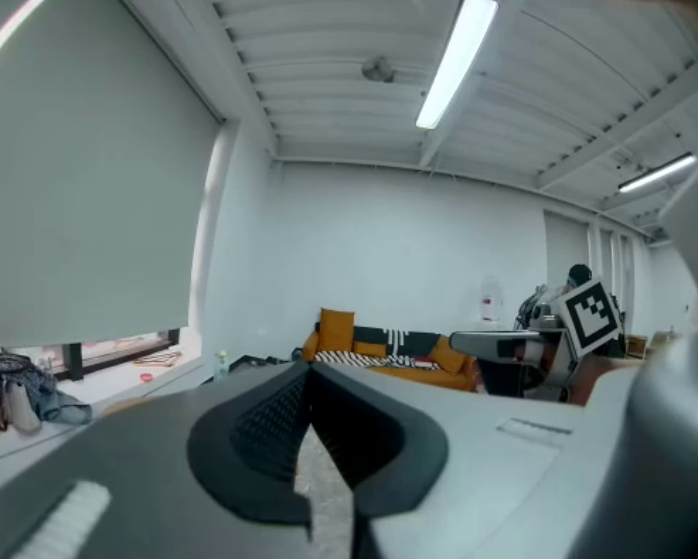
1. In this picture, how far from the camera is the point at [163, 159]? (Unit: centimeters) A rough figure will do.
97 cm.
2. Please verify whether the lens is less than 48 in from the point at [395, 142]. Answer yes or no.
No.
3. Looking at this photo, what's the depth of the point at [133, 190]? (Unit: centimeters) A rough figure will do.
80 cm.
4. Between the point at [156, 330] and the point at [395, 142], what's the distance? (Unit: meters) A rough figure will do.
3.22 m.
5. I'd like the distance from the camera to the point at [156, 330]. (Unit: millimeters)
1135 mm.
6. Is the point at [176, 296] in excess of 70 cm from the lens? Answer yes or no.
Yes.
